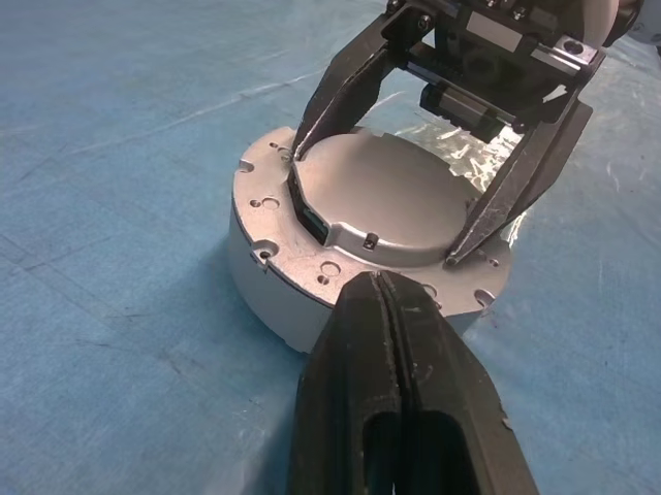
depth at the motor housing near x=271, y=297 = 11 cm
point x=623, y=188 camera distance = 26 cm
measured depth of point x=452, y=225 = 12 cm
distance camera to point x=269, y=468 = 10 cm
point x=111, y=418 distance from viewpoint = 11 cm
